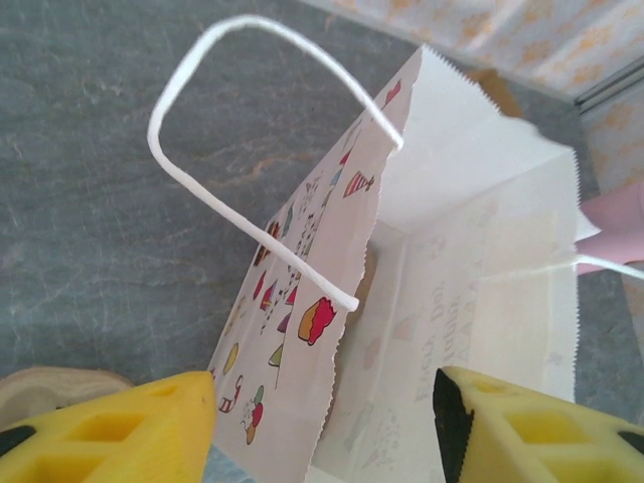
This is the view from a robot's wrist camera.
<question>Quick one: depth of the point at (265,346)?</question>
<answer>21.7 cm</answer>
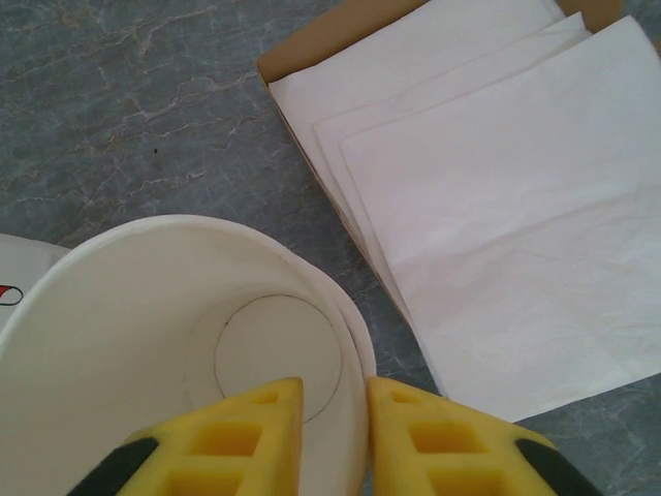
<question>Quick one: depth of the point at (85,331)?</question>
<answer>10.8 cm</answer>
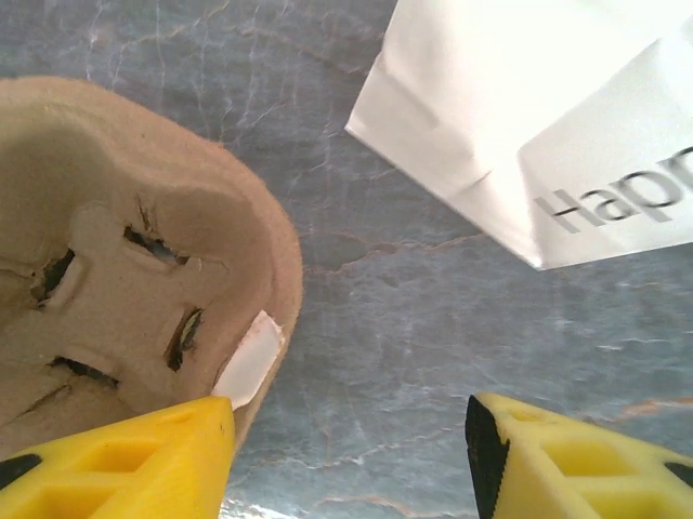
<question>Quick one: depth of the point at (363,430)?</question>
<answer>17.0 cm</answer>
